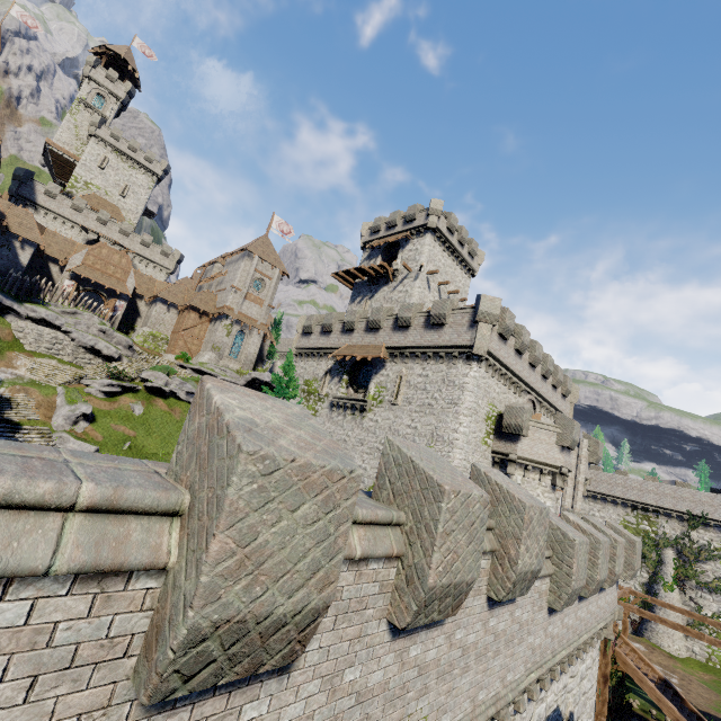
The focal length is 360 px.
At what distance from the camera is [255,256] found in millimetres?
47375

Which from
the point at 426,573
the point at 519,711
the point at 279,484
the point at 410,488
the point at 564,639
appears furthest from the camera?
the point at 564,639

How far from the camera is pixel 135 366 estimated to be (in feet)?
112

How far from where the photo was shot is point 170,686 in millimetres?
2477

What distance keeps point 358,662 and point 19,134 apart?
118694mm

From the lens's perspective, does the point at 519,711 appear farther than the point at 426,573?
Yes

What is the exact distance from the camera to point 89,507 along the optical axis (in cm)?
243

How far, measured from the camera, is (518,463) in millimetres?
24000

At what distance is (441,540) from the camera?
4539mm

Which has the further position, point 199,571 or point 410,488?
point 410,488

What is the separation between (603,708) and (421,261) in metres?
34.6

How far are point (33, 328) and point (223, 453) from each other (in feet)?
126

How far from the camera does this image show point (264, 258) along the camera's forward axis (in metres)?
48.3

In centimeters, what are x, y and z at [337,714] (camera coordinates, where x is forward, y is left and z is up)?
(403, 26, -396)

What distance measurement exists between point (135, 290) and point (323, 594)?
52009mm

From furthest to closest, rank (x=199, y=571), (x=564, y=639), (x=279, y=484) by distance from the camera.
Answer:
(x=564, y=639) > (x=279, y=484) > (x=199, y=571)

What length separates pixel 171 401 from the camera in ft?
109

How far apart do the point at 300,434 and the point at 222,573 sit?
51.7 inches

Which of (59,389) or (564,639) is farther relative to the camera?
(59,389)

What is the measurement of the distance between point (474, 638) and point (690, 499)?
159 ft

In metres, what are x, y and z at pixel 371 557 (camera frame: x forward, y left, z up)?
(4.27, -0.13, -2.33)

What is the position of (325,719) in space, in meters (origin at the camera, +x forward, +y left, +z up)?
(3.90, 0.38, -3.89)

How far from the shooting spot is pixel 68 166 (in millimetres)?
56406
